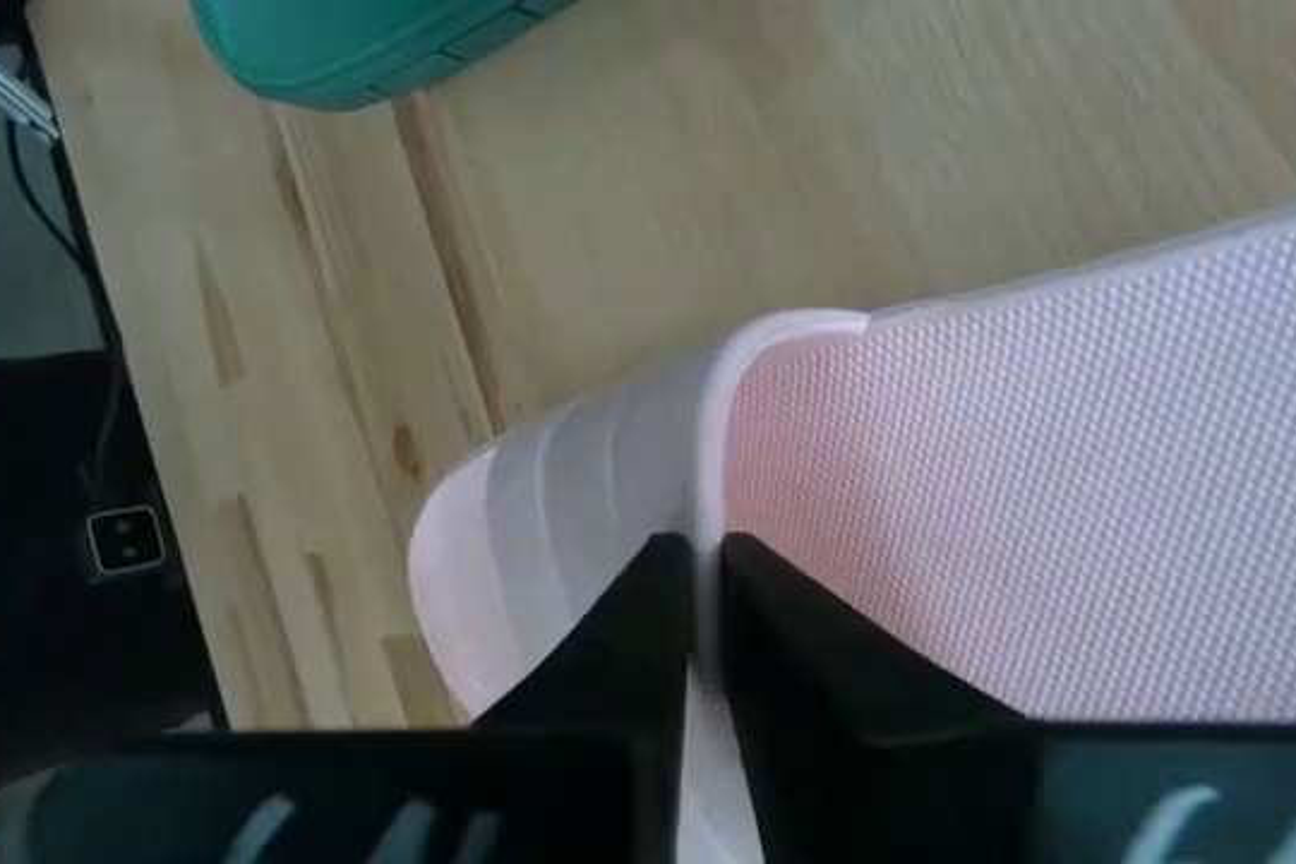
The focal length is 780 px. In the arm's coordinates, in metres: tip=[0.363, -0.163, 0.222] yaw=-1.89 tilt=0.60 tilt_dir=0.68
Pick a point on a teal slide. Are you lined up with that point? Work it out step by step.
Teal slide: at (337, 56)
Spot straight below the gripper: (951, 458)
Offset right in the picture ≈ -0.134 m
Offset up in the picture ≈ 0.118 m
Picture right, in the arm's axes = (cos(yaw), sin(yaw)) = (cos(-1.89), sin(-1.89)) = (-0.314, -0.949)
Picture up, in the arm's axes = (-sin(yaw), cos(yaw)) = (0.949, -0.314)
Move = offset right × picture right + offset up × picture up = -0.134 × (-0.314, -0.949) + 0.118 × (0.949, -0.314) = (0.154, 0.090) m
Goal = tip + move = (0.363, -0.163) + (0.154, 0.090) = (0.517, -0.073) m
Distance to move = √(0.154² + 0.090²) = 0.178 m
Lined up (within 0.02 m)? 0.178 ≥ 0.02, so no
